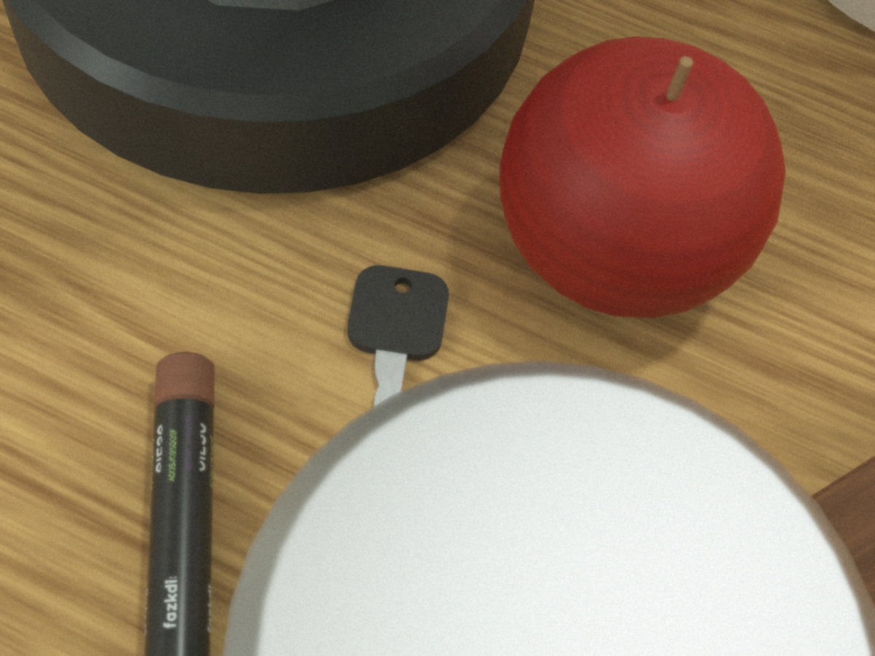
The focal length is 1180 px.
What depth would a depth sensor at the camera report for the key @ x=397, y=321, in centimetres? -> It's roughly 26.6 centimeters from the lens.
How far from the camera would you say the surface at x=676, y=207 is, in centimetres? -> 23.0 centimeters from the camera.
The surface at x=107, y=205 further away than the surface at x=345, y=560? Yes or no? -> yes
